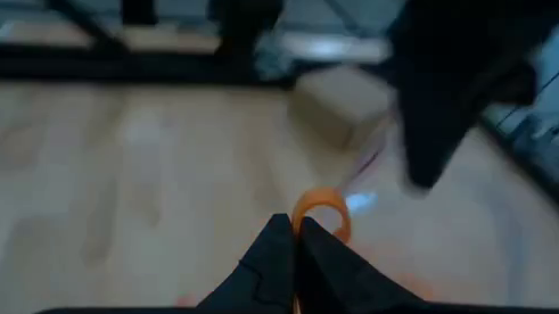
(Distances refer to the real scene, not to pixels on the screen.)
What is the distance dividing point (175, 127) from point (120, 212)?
143mm

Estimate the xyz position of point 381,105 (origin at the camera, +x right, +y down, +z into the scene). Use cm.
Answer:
(12.9, -6.6, 48.5)

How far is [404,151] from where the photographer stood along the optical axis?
193 millimetres

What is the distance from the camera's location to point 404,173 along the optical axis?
0.194 meters

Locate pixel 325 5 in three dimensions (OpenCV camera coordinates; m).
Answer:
(0.373, -1.274, 3.177)

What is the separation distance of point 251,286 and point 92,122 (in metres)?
0.434

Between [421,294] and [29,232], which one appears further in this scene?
[421,294]

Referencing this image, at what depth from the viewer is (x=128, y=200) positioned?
0.354 metres

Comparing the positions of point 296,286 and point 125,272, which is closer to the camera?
point 296,286

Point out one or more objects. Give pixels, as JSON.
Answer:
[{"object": "single orange band", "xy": [322, 209]}]

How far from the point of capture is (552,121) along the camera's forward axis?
7.296 feet

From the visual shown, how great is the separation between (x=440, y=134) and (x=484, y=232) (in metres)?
0.293

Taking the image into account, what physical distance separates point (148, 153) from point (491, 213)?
403 mm

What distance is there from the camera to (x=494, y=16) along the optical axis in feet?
0.542

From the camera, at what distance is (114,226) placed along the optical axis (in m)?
0.329

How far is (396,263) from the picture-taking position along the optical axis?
0.363 meters

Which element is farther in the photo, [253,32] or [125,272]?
[253,32]

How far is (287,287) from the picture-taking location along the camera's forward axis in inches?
2.54
